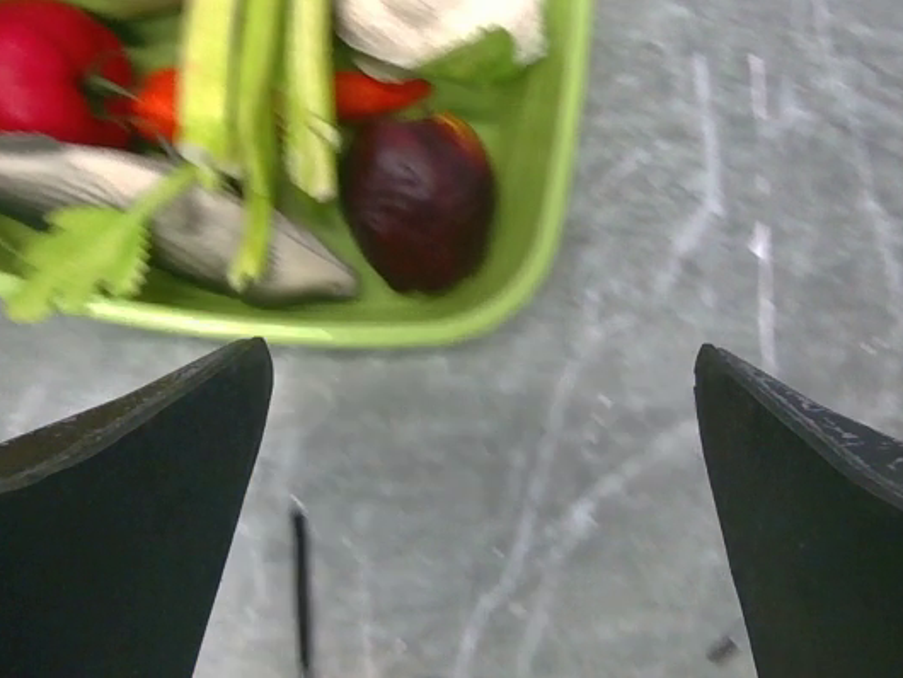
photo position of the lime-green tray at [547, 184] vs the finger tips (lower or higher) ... higher
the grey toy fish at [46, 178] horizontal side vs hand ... left
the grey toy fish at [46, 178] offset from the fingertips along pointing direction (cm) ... 11.6
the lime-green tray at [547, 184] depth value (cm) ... 32.3
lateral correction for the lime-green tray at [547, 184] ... right
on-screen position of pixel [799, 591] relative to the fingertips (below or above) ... below
